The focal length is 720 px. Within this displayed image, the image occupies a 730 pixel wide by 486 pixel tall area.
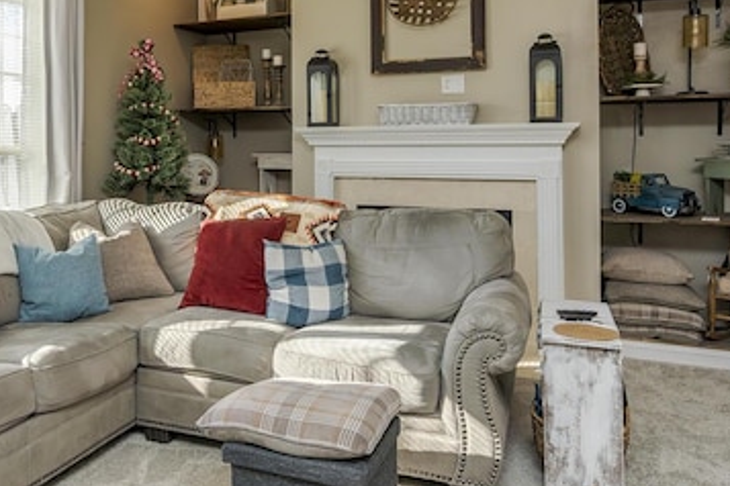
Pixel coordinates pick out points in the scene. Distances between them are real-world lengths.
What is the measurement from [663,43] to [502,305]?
2.87 m

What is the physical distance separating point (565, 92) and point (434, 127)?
29.7 inches

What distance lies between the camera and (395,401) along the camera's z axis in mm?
2202

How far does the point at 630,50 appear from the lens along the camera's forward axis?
4682mm

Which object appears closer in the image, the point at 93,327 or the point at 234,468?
the point at 234,468

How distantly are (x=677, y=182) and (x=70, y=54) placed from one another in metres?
3.76

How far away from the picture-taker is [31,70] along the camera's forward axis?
3785 millimetres

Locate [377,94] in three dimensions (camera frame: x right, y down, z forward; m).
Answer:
(0.07, -0.96, 4.66)

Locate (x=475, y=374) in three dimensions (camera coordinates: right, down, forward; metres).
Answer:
(0.35, 0.43, 2.54)

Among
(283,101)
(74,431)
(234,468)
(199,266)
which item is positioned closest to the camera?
(234,468)

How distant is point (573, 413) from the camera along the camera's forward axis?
2568mm

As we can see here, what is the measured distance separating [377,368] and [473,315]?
0.38 m

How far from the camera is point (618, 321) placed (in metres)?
4.61

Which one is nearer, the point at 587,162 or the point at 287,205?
the point at 287,205

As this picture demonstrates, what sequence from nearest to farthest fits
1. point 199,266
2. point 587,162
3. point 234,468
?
point 234,468 < point 199,266 < point 587,162

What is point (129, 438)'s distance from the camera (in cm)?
300

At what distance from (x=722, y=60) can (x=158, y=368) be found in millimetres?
3822

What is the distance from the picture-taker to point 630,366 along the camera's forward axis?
435 cm

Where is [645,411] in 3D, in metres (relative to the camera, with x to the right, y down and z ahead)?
(1.24, 0.74, 3.61)

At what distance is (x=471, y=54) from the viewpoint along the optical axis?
443cm

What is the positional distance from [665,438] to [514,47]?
2.25 meters

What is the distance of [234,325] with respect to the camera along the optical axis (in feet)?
9.63

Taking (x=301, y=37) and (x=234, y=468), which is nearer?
(x=234, y=468)
